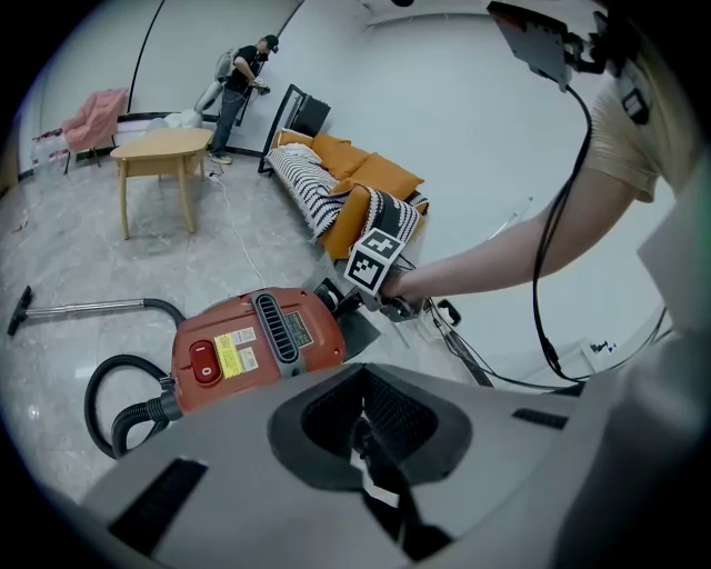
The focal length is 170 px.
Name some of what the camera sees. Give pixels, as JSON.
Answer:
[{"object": "person", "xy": [239, 82]}, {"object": "vacuum wand", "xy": [93, 307]}, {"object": "wooden table", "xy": [166, 149]}]

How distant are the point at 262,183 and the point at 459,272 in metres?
2.008

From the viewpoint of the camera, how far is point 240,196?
3.781ft

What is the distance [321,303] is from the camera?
311 mm

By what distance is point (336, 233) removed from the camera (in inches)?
32.49

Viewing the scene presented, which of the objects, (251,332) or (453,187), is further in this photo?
(453,187)

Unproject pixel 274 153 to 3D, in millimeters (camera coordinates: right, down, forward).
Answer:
(-866, -1329, 1357)

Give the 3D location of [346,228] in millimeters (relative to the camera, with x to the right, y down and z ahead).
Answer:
(-68, -274, 798)

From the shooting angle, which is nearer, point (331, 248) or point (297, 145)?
point (331, 248)

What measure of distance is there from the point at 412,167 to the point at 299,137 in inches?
49.34

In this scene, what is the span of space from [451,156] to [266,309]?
1.455 metres

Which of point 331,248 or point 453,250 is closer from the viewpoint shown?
point 331,248

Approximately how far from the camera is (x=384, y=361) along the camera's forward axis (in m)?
0.821

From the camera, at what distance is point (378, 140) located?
1.348 meters

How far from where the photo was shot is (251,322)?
225 mm

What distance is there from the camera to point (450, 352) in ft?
3.696

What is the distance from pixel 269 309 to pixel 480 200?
1.290 m

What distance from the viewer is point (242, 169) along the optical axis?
1514mm
